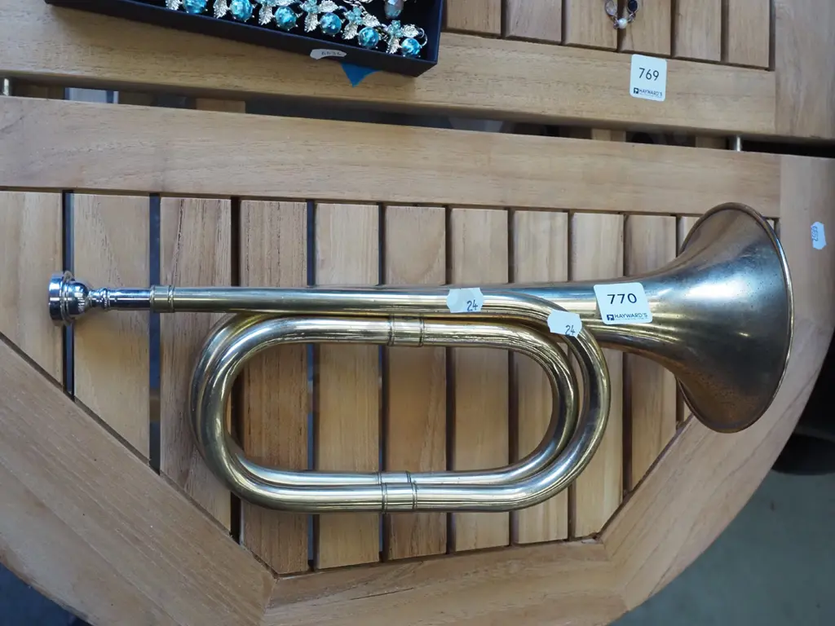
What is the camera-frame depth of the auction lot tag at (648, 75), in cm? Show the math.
Opposite edges: (647, 56), (647, 100)
True size across the line of sight ≈ 3.5 cm
Size in pixels = 100 − 56 = 44 px
Focal length ≈ 870 px
Distance from the camera = focal length × true size ÷ size in pixels = 870 × 3.5 ÷ 44 = 69.2 cm
